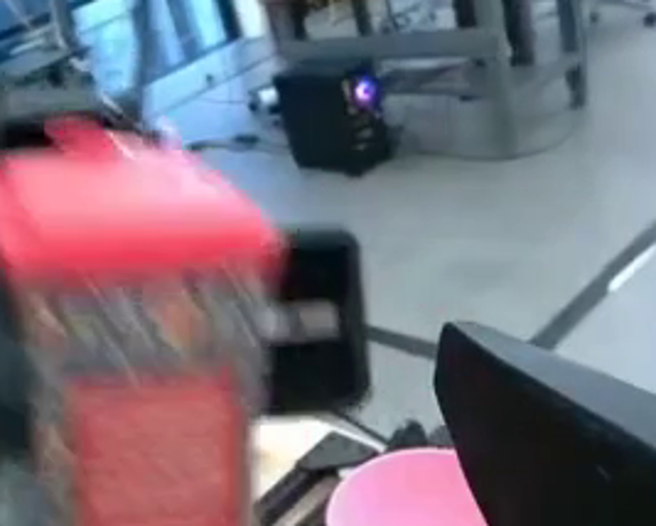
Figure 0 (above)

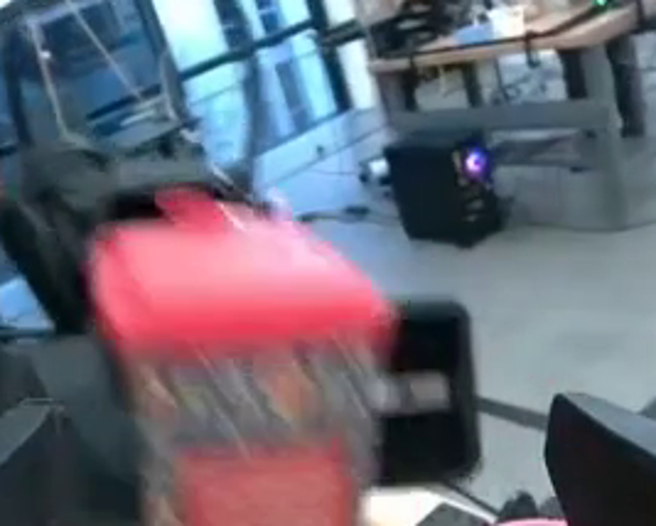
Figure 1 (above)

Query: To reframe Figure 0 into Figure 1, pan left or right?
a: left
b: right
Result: a
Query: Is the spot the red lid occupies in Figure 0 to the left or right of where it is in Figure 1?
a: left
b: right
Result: a
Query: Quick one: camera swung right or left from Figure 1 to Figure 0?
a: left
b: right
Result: b
